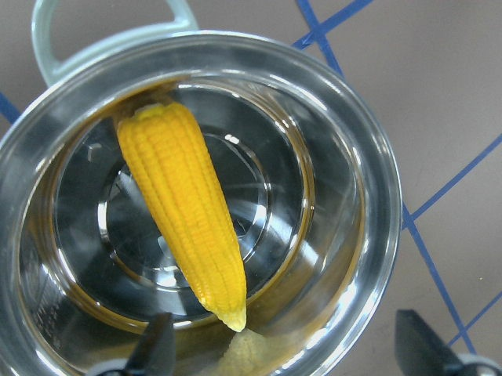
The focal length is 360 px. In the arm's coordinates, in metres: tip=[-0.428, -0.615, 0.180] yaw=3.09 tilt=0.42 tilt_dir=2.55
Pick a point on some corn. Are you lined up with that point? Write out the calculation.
Corn: at (161, 140)
Spot straight below the gripper: (224, 238)
Gap right in the picture ≈ -0.036 m
Gap up in the picture ≈ 0.067 m
Picture right, in the arm's axes = (cos(yaw), sin(yaw)) = (cos(3.09), sin(3.09)) = (-0.999, 0.052)
Picture up, in the arm's axes = (-sin(yaw), cos(yaw)) = (-0.052, -0.999)
Move = gap right × picture right + gap up × picture up = -0.036 × (-0.999, 0.052) + 0.067 × (-0.052, -0.999) = (0.032, -0.069) m
Target = tip + move = (-0.428, -0.615) + (0.032, -0.069) = (-0.396, -0.684) m
Distance to move = √(0.032² + (-0.069)²) = 0.076 m
Lined up (within 0.02 m)? 0.076 ≥ 0.02, so no
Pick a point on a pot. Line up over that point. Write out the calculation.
Pot: at (300, 152)
Spot straight below the gripper: (224, 238)
Gap right in the picture ≈ 0.075 m
Gap up in the picture ≈ 0.044 m
Picture right, in the arm's axes = (cos(yaw), sin(yaw)) = (cos(3.09), sin(3.09)) = (-0.999, 0.052)
Picture up, in the arm's axes = (-sin(yaw), cos(yaw)) = (-0.052, -0.999)
Move = gap right × picture right + gap up × picture up = 0.075 × (-0.999, 0.052) + 0.044 × (-0.052, -0.999) = (-0.077, -0.040) m
Target = tip + move = (-0.428, -0.615) + (-0.077, -0.040) = (-0.505, -0.655) m
Distance to move = √((-0.077)² + (-0.040)²) = 0.087 m
Lined up before moving (within 0.02 m)? 0.087 ≥ 0.02, so no
